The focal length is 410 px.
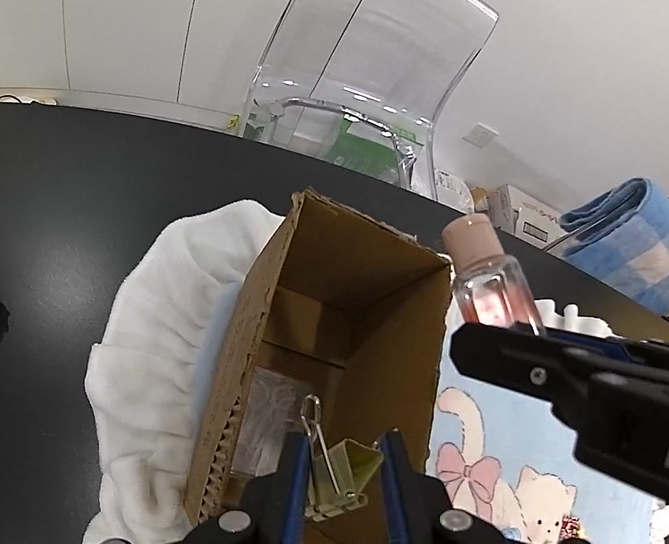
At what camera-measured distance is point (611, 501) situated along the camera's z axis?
404mm

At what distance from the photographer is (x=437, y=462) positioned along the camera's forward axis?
0.339 m

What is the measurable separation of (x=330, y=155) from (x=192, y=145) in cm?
94.9

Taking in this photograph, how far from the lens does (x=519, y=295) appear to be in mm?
130

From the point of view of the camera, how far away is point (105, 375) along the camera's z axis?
249 millimetres

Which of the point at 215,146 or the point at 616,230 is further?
the point at 616,230

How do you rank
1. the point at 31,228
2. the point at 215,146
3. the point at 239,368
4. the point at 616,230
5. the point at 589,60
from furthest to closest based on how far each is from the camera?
1. the point at 589,60
2. the point at 616,230
3. the point at 215,146
4. the point at 31,228
5. the point at 239,368

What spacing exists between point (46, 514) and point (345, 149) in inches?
47.68

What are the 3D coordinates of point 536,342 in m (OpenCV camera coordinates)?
(0.058, 0.019, 0.104)

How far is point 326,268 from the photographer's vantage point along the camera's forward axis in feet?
0.967

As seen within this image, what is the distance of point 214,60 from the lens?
1092 mm

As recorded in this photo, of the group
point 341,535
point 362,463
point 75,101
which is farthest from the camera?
point 75,101

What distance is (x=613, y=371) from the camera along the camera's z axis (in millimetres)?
73

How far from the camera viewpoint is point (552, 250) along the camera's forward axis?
854 millimetres

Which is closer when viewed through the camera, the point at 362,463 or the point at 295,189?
the point at 362,463

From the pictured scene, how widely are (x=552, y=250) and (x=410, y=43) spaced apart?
0.675 m

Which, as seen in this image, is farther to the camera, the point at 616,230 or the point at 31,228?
the point at 616,230

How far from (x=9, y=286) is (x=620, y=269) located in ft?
3.580

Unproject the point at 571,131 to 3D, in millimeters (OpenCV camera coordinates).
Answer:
(799, -519, 1166)

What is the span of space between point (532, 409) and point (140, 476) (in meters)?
0.409

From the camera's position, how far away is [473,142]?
1.311m

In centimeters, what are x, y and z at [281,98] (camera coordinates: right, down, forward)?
(-12.3, -41.4, 89.1)

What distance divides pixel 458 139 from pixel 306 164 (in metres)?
1.046
